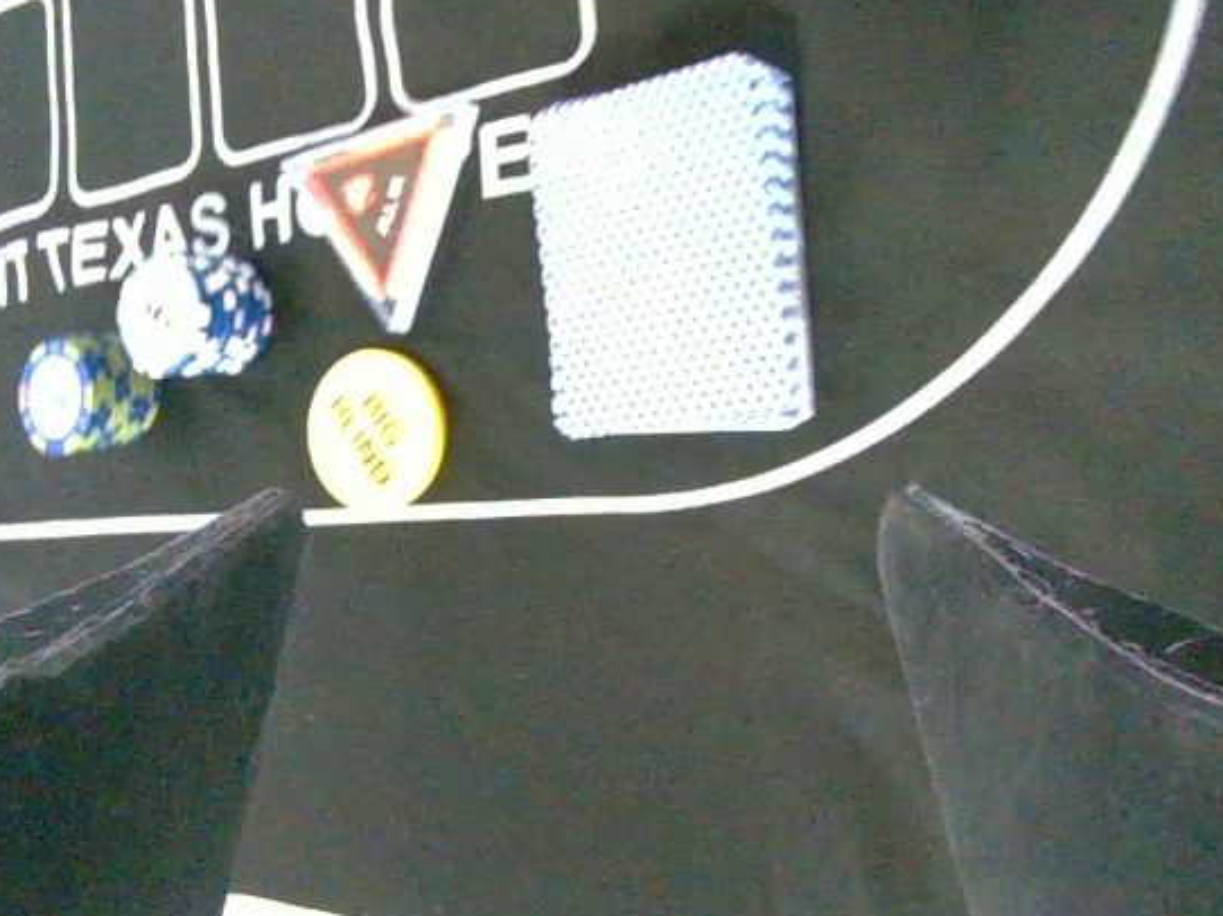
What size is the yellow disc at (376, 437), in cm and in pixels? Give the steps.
True size ≈ 5.0 cm
Edges: (376, 348), (376, 506)
Size in the image = 506 − 348 = 158 px
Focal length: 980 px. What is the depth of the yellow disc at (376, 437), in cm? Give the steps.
Depth = focal length × true size / size in the image = 980 × 5.0 / 158 = 31.0 cm
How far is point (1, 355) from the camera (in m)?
0.398
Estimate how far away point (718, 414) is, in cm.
23.9
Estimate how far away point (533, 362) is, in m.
0.285
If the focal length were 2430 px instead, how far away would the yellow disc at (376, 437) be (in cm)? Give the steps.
Depth = focal length × true size / size in the image = 2430 × 5.0 / 158 = 76.9 cm
